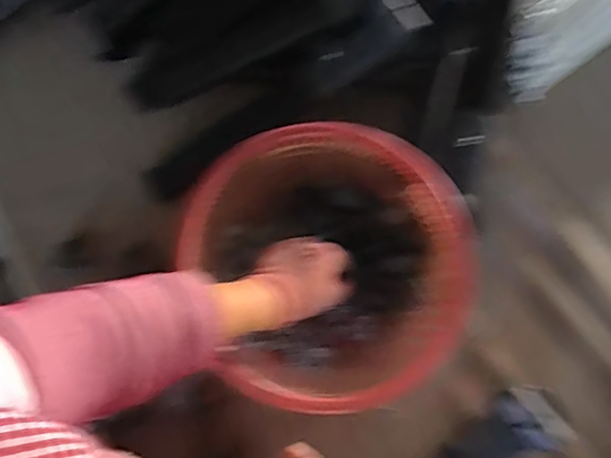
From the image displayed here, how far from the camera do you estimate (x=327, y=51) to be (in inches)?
25.97

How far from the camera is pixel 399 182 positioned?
0.617 metres

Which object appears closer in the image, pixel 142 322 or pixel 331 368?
pixel 142 322

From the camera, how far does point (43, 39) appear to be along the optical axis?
70.0 centimetres

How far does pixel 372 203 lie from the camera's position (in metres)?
0.627

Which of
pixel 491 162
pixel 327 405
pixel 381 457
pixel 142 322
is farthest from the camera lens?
pixel 491 162

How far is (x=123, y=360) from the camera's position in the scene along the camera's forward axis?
39.5 centimetres

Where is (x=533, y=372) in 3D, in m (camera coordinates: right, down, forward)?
(0.258, 0.162, 0.612)

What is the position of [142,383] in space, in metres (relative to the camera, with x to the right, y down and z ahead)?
(-0.127, 0.120, 0.421)

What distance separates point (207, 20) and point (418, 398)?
533mm

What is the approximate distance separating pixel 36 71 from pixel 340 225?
1.479ft

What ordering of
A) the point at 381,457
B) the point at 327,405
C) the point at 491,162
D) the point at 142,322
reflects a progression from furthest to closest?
1. the point at 491,162
2. the point at 381,457
3. the point at 327,405
4. the point at 142,322

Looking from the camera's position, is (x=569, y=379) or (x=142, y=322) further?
(x=569, y=379)

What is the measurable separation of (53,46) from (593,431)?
2.604 ft

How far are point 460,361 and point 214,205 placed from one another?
1.092 ft

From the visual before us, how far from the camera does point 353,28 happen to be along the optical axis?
0.660 meters

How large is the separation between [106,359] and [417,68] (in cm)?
47.3

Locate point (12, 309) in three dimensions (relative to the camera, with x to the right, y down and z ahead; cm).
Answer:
(-19.2, 5.3, 35.5)

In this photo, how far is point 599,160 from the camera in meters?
0.759

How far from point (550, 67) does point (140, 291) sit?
0.594 m

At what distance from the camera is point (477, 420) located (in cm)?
60.1

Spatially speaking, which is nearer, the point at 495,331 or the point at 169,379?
the point at 169,379

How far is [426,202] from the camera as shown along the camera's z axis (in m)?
0.606
